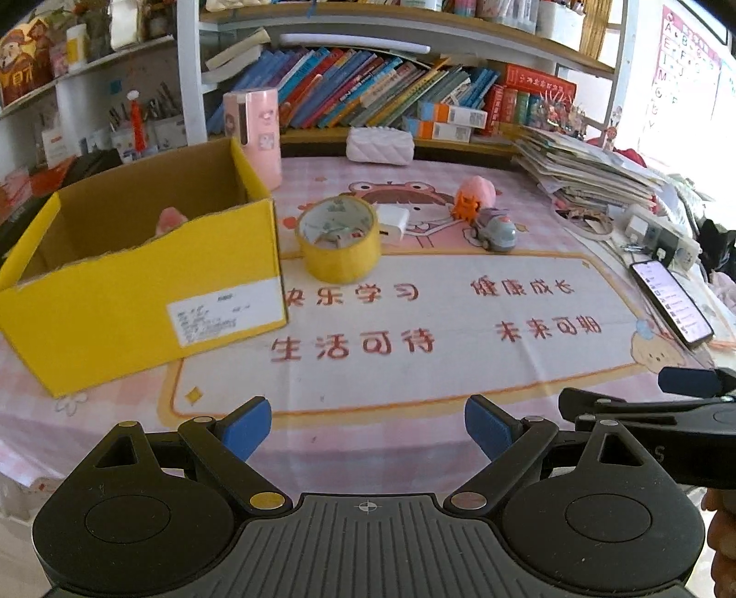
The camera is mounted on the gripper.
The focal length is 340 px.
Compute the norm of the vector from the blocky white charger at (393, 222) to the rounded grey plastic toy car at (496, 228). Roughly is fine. That's roughly 13 cm.
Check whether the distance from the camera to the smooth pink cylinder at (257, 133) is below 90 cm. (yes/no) yes
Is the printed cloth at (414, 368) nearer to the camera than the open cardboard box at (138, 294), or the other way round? It looks like the open cardboard box is nearer.
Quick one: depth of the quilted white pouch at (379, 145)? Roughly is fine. Around 57 cm.
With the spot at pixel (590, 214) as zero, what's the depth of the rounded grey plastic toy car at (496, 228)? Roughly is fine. That's about -12 cm.
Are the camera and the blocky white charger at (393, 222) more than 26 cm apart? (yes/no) yes
